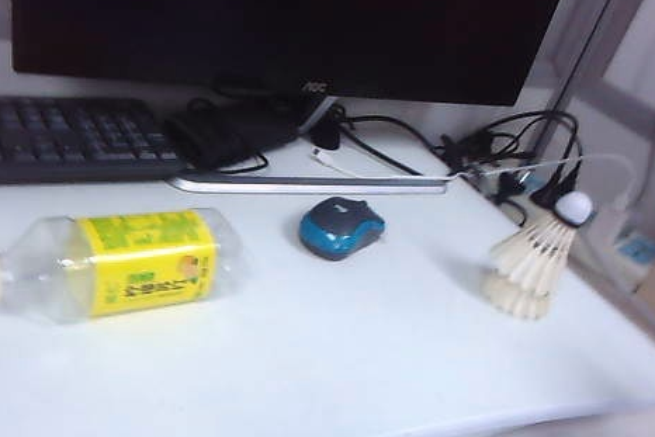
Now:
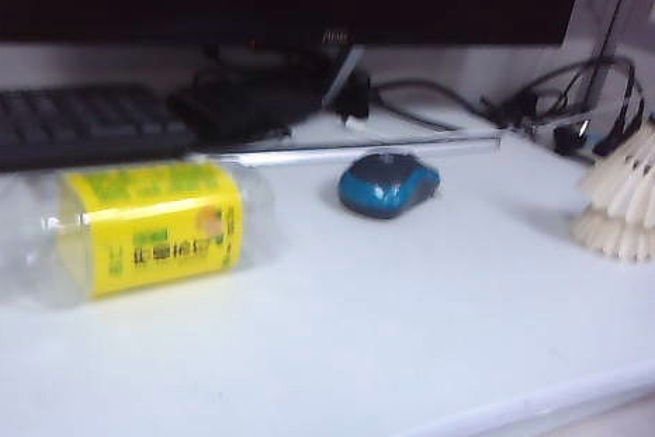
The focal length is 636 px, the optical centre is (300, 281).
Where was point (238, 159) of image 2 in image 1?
[218, 188]
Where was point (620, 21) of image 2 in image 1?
[577, 78]
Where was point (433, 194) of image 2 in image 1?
[378, 239]
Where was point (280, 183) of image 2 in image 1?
[251, 217]
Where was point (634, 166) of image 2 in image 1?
[534, 246]
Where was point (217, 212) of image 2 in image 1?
[194, 260]
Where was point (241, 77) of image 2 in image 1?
[230, 104]
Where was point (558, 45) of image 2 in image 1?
[511, 105]
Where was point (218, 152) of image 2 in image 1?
[202, 180]
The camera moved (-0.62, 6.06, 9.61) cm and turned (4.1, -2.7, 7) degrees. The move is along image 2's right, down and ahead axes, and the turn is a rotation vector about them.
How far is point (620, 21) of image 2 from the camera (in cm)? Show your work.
Same point in image 1: (577, 78)
Lens distortion: small
Corrected for the turn = (577, 78) rotated by (-4.1, 2.7, -7) degrees = (582, 90)
Parallax in y = 90 - 21 = 69 px
Pixels from centre = 90 - 281 = -191 px
Depth = (focal length × move down - pixels from centre × move ahead) / parallax = (636 × 6.06 - (-191) × 9.61) / 69 = (3854.16 - (-1835.51)) / 69 = 5689.67 / 69 = 82.5 cm
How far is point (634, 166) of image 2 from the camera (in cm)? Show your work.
Same point in image 1: (534, 246)
Lens distortion: small
Corrected for the turn = (534, 246) rotated by (-4.1, 2.7, -7) degrees = (564, 261)
Parallax in y = 261 - 166 = 95 px
Pixels from centre = 261 - 281 = -20 px
Depth = (focal length × move down - pixels from centre × move ahead) / parallax = (636 × 6.06 - (-20) × 9.61) / 95 = (3854.16 - (-192.2)) / 95 = 4046.36 / 95 = 42.6 cm
